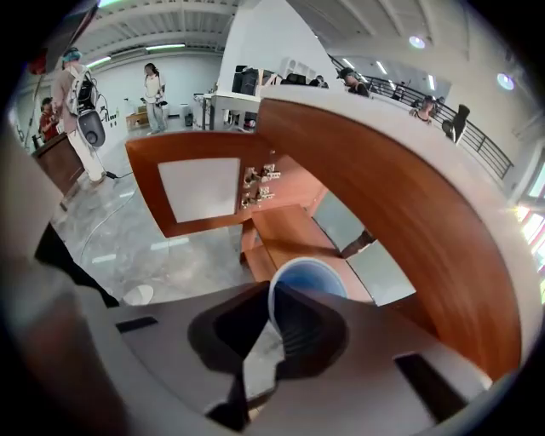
In this image, the depth of point (375, 168) is roughly 83 mm.
From the camera, point (227, 259) is more distant than point (264, 143) by 438 mm.
The 3D distance between point (264, 143) and point (227, 259) comes to 654 mm.
Of point (276, 175) and point (215, 114), the lower depth value goes to point (276, 175).
From the lens, point (320, 143) is about 129 mm away.
